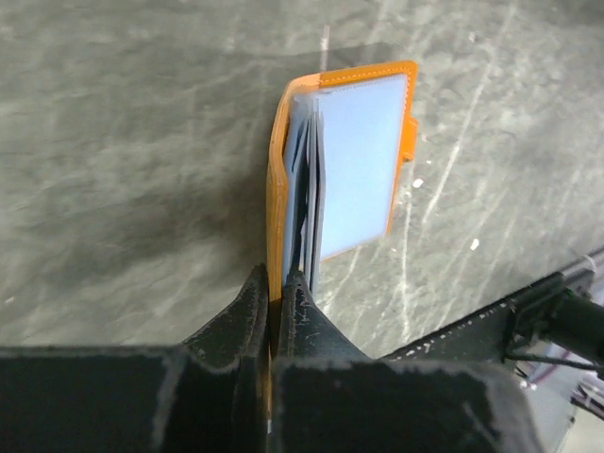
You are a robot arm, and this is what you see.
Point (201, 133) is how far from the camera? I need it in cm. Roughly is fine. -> 17
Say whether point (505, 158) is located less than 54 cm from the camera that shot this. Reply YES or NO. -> YES
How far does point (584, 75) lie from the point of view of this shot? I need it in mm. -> 357
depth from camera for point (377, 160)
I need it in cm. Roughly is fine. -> 21
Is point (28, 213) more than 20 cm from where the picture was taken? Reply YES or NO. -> NO
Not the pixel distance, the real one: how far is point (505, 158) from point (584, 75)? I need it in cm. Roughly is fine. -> 12
